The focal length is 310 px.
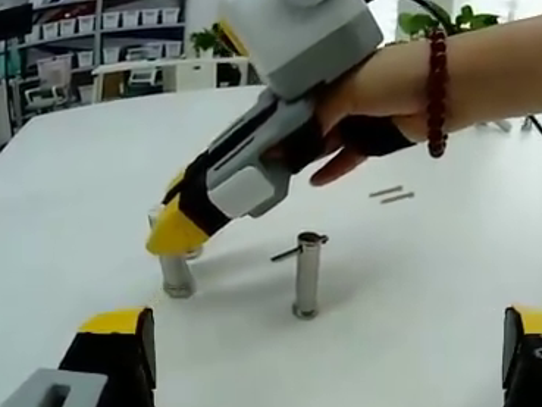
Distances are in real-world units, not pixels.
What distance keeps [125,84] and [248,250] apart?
16.403ft

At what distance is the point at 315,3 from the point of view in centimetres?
11.7

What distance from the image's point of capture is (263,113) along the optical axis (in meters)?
0.186

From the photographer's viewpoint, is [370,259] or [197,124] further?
[197,124]

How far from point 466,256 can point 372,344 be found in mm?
143

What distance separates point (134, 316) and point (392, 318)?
0.552 ft

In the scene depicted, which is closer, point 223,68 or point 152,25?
point 223,68

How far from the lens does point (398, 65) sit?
128 mm

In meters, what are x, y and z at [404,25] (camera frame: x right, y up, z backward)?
(0.403, 0.555, -0.784)

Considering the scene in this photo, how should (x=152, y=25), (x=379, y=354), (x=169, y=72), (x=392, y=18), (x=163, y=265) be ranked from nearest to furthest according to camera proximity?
(x=379, y=354), (x=163, y=265), (x=392, y=18), (x=169, y=72), (x=152, y=25)

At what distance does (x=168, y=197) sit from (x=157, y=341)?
0.096 meters

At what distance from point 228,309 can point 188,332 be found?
34 millimetres

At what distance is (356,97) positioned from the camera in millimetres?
141

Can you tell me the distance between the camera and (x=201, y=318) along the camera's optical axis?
0.656 ft

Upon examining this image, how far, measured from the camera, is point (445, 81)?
4.67 inches

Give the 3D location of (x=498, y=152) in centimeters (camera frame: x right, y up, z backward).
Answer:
(48.5, 10.3, -52.7)

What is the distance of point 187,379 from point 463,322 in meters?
0.189

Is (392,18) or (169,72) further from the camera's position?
(169,72)

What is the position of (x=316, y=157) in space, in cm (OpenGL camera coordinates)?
(2.4, 2.4, -16.1)

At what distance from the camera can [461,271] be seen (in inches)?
9.02

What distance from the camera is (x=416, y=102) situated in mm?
132

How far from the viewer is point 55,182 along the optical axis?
369 millimetres

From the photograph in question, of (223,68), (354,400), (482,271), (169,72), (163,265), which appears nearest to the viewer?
(354,400)
